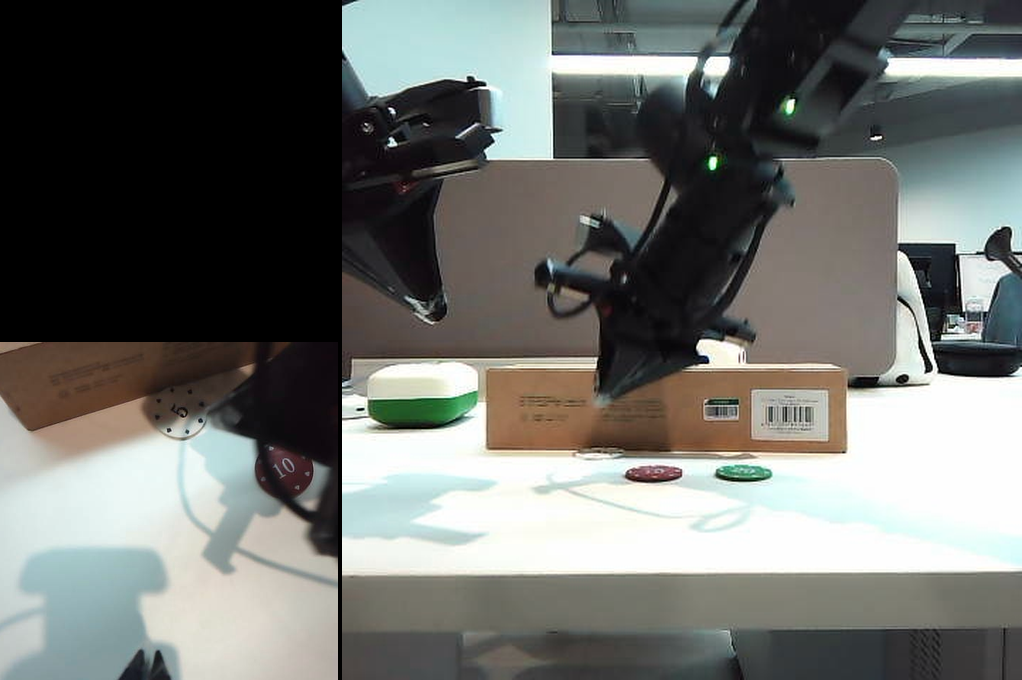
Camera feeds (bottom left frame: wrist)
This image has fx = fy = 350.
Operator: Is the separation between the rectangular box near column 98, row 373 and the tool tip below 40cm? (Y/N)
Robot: Y
